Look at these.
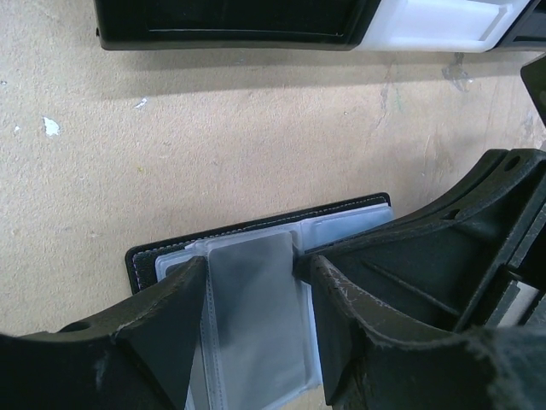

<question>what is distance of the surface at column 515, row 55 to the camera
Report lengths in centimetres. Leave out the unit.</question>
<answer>29</answer>
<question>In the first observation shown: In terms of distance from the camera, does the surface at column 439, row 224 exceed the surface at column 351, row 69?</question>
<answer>no</answer>
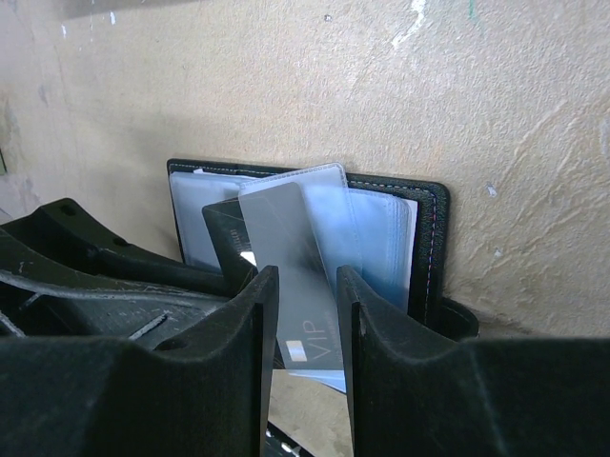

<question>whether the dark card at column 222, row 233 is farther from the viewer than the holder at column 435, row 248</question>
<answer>yes</answer>
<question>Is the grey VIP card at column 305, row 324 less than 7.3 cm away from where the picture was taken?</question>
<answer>no</answer>
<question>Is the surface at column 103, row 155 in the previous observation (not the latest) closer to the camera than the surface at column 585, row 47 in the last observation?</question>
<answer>no</answer>
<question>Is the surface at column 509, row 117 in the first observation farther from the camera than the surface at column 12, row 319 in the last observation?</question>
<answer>yes</answer>
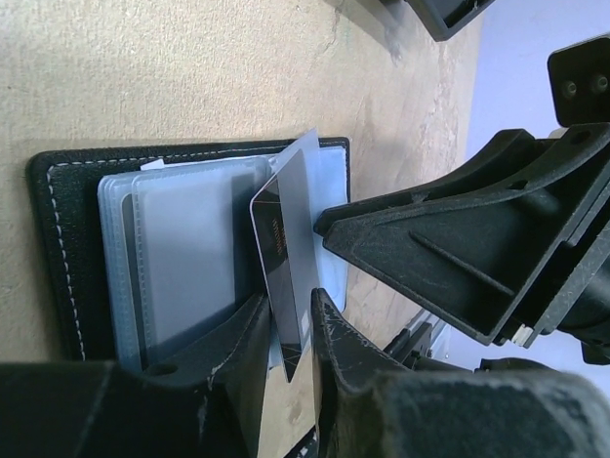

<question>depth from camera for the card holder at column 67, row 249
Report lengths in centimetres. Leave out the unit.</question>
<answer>9</answer>
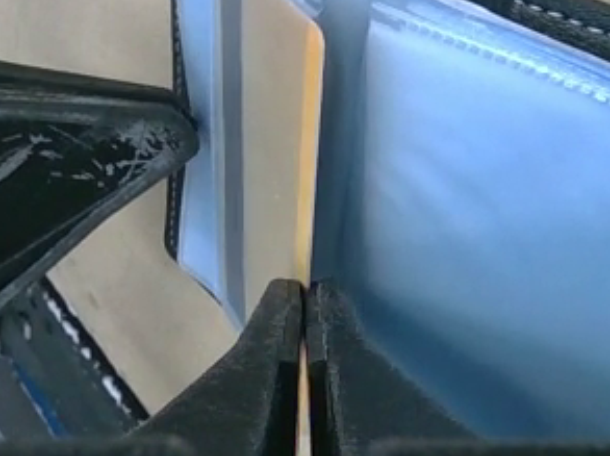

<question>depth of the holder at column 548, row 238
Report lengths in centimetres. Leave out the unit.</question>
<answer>11</answer>
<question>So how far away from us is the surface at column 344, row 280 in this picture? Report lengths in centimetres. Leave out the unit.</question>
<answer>15</answer>
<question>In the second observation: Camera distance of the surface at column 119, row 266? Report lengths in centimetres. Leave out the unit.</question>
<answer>19</answer>
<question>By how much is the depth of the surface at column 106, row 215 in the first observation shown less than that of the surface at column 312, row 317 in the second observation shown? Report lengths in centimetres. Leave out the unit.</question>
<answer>2</answer>
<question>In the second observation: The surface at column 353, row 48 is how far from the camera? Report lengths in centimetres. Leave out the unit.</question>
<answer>12</answer>
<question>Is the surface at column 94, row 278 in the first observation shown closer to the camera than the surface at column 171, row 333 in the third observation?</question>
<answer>no</answer>
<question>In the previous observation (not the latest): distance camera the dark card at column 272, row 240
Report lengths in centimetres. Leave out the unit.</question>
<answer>14</answer>
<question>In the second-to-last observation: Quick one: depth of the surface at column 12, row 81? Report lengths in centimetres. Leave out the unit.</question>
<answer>8</answer>
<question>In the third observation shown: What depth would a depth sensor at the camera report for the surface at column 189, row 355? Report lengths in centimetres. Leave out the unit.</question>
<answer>8</answer>
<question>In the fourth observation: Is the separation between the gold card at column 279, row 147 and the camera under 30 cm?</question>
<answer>yes</answer>
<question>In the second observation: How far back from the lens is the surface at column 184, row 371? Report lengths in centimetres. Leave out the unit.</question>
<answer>5</answer>
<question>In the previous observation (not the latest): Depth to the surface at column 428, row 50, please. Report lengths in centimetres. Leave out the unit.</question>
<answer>32</answer>
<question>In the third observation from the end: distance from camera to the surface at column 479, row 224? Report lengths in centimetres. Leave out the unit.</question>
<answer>12</answer>
